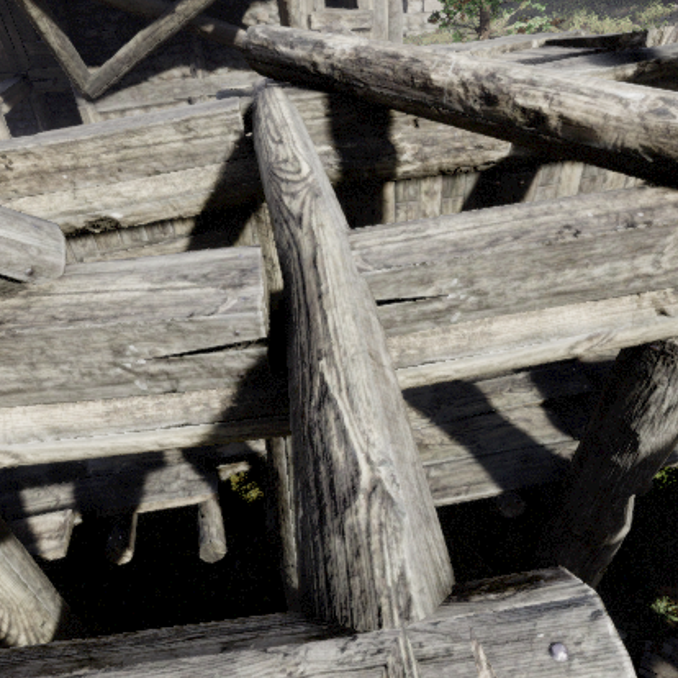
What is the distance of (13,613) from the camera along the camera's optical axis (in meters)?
3.78

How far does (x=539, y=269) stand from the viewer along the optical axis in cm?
250

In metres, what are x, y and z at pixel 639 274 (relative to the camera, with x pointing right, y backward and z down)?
(1.49, -2.65, -0.33)

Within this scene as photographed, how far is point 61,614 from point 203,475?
1.57 m

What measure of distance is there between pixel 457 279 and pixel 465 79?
1605mm

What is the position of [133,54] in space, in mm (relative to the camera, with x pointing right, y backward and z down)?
(-4160, -10151, -5751)

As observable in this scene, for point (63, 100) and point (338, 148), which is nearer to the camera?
point (338, 148)

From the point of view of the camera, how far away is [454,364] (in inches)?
105

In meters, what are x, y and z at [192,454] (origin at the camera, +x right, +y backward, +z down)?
(-1.53, -5.44, 1.18)

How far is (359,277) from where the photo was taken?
2.28m

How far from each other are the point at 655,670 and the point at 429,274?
4.42 meters

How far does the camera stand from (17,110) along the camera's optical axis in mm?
15553

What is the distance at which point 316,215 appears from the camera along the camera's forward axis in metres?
2.59

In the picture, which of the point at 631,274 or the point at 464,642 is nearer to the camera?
the point at 464,642

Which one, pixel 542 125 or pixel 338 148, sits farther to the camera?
pixel 338 148

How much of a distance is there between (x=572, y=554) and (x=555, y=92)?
12.5 feet

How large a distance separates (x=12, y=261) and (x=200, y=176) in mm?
2376

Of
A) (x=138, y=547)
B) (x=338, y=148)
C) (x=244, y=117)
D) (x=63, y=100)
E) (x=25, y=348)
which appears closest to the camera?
(x=25, y=348)

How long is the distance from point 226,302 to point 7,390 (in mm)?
1052

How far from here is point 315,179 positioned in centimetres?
288

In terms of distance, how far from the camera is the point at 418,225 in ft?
8.49

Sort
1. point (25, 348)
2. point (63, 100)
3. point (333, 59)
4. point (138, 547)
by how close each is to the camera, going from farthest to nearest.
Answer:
point (63, 100)
point (138, 547)
point (333, 59)
point (25, 348)

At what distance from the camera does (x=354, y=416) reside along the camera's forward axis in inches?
63.8
